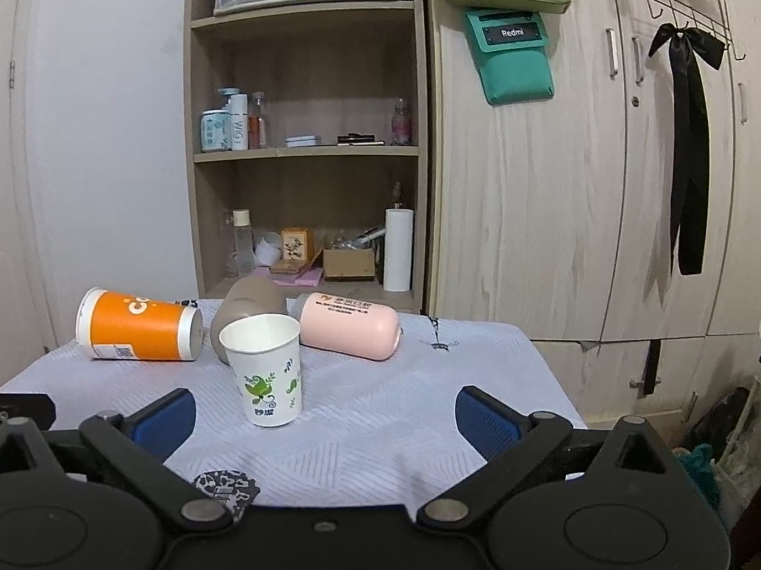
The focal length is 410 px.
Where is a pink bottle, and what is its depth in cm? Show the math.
Pixel: (338, 325)
Edges: (339, 352), (350, 299)
Span in pixels = √((350 - 339)² + (352 - 299)²) = 54 px
True span ≈ 6.0 cm
Distance from the camera = focal length · true span / span in pixels = 410 · 6.0 / 54 = 45.6 cm
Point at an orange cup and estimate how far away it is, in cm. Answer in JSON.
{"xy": [114, 325], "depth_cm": 41.8}
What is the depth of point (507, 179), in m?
0.679
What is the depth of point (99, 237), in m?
1.317
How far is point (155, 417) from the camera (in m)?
0.104
